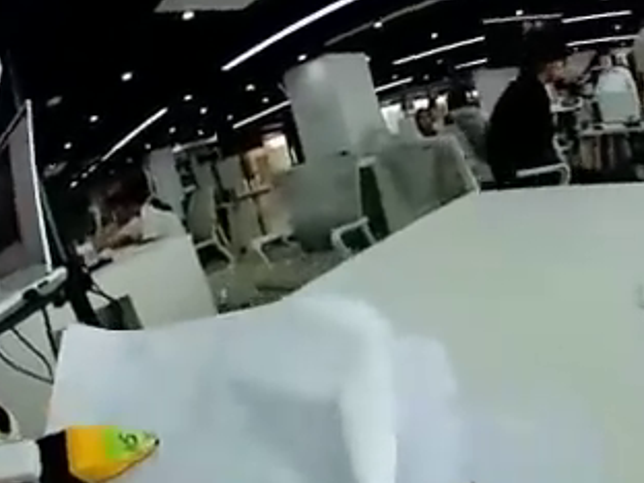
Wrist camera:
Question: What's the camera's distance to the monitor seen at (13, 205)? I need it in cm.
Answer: Approximately 54.7cm

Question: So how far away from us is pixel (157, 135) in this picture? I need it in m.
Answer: Approximately 5.615m

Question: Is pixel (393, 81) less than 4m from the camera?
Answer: No

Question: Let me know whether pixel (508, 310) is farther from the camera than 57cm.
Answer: No

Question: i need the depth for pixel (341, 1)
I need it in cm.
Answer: Approximately 411.3cm

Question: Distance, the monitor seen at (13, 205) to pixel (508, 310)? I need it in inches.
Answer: Approximately 27.0in

